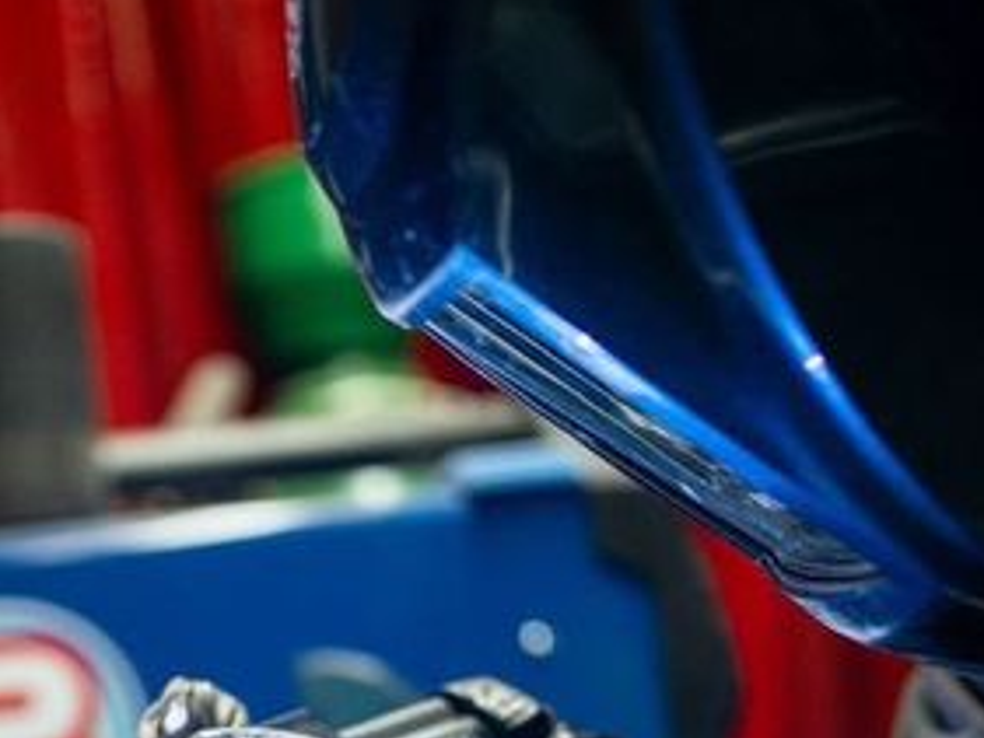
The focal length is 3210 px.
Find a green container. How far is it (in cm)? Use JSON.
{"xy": [299, 271], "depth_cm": 181.0}
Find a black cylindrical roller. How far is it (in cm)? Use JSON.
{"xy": [8, 372], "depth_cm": 144.0}
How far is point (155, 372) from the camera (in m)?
2.019
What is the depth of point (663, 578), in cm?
132.5
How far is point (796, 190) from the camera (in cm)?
73.8
